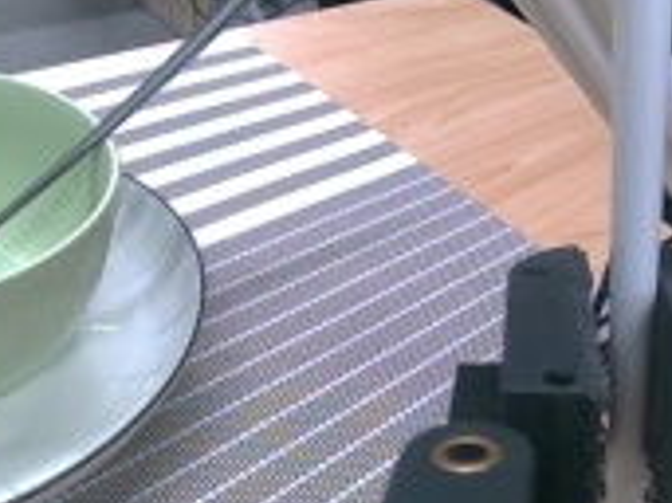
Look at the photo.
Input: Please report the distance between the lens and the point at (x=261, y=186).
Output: ~39.6 cm
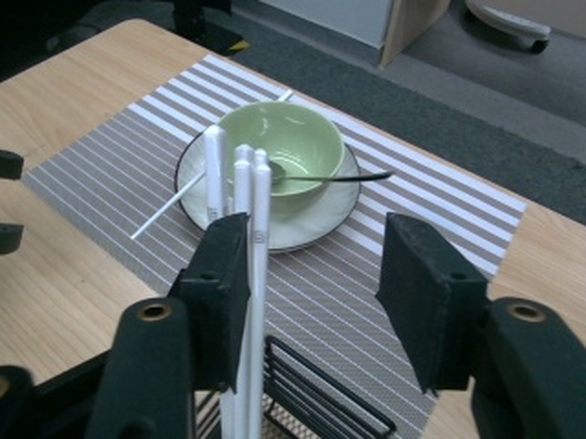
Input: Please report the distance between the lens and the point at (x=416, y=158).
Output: ~45.1 cm
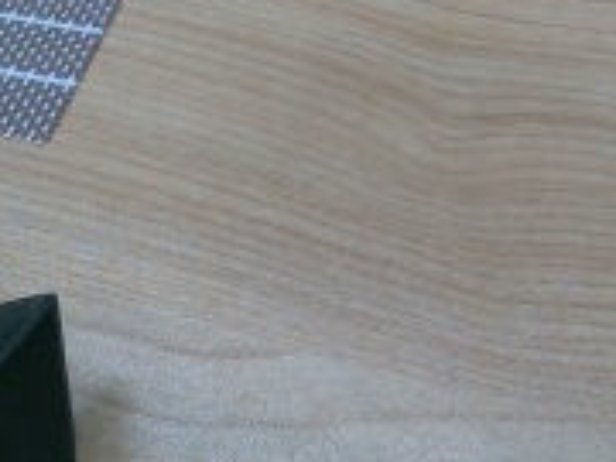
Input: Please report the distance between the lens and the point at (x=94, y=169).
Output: ~12.3 cm
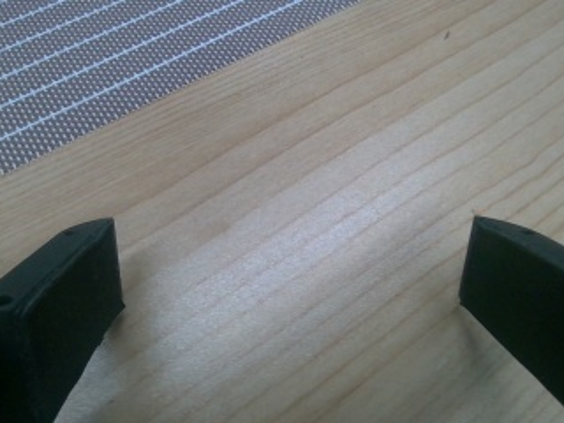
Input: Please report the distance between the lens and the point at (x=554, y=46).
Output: ~14.8 cm
